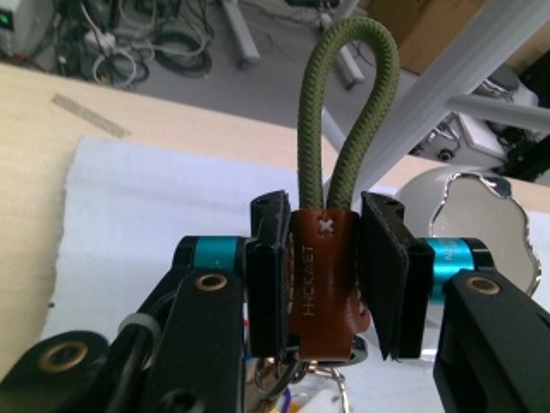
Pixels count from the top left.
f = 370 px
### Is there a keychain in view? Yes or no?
yes

